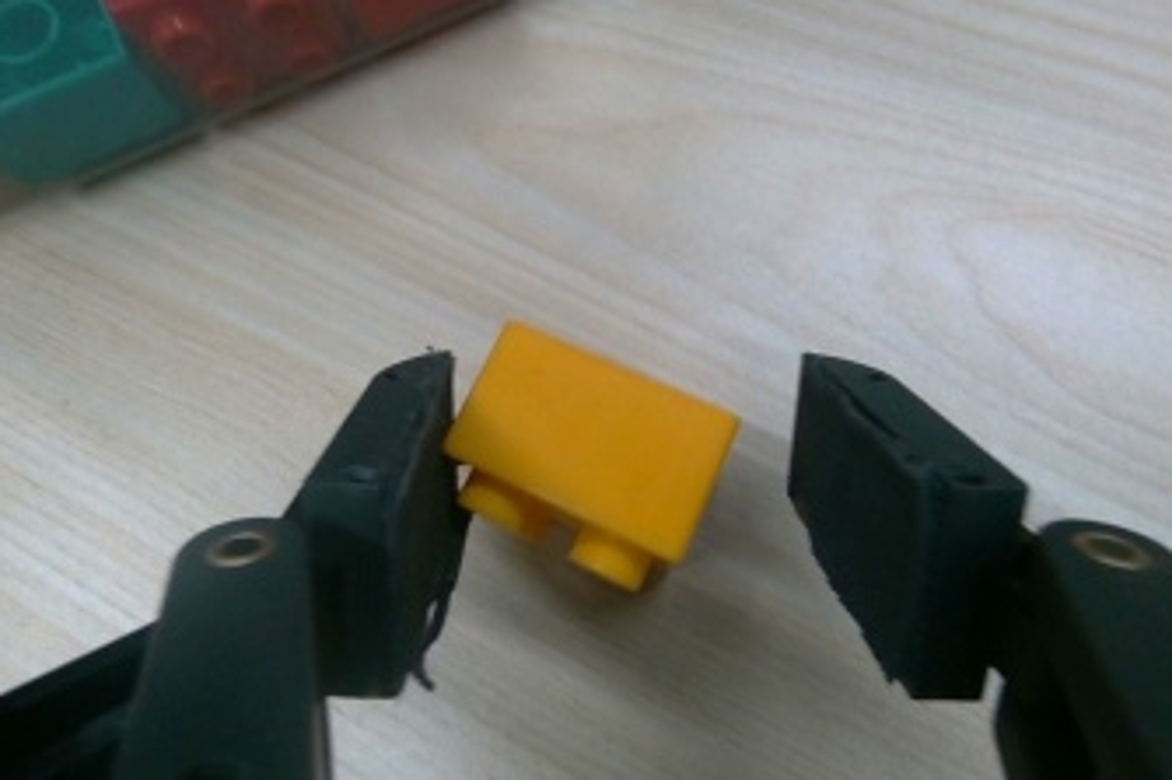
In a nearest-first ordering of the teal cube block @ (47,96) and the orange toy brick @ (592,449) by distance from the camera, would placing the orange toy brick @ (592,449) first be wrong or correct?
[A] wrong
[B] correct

B

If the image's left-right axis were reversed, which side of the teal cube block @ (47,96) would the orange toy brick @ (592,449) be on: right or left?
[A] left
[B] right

A

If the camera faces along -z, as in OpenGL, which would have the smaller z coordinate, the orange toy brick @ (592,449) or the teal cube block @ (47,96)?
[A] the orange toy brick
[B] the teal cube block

B

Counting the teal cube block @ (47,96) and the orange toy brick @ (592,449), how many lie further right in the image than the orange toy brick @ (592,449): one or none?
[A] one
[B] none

B

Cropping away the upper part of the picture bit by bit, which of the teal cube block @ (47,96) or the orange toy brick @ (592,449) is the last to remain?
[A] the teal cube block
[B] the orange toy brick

B

